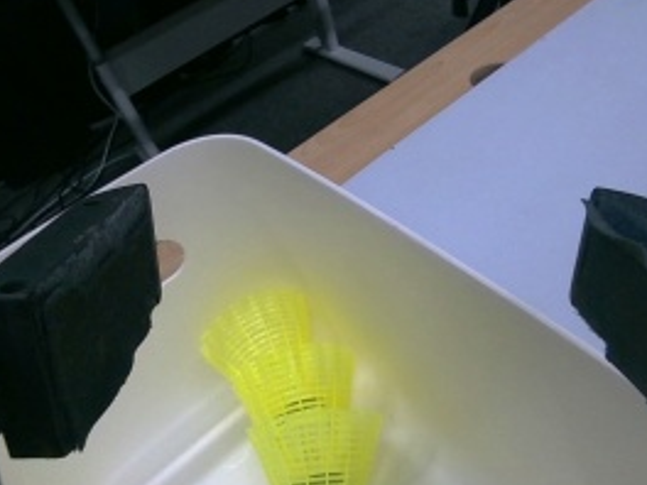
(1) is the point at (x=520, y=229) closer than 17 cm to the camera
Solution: No.
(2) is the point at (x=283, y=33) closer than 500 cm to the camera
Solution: Yes.
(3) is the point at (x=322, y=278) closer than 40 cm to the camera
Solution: Yes.
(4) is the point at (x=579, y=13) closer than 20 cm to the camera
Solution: No.
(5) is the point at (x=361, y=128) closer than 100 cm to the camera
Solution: Yes.
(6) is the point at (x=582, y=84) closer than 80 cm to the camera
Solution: Yes.
